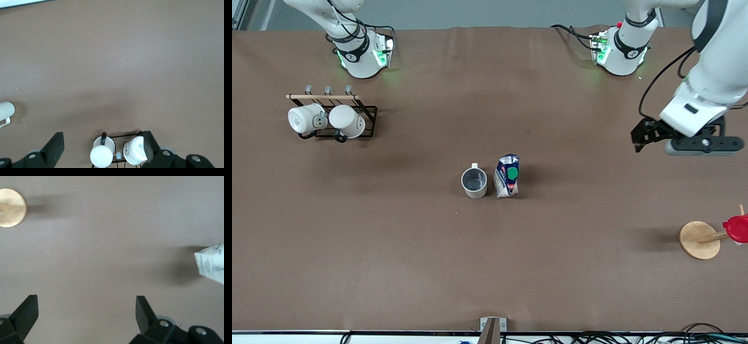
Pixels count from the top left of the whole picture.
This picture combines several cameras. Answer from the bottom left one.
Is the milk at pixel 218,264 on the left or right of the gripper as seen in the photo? right
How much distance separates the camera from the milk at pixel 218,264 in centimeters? 44.4
